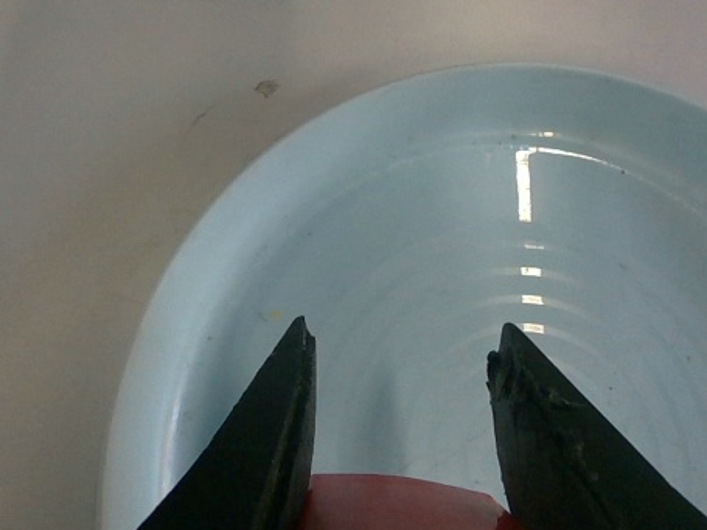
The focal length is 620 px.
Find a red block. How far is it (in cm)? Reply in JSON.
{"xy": [400, 523], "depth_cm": 7.4}
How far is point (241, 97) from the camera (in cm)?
17.1
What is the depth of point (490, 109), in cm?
15.8
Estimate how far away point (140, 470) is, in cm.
12.9
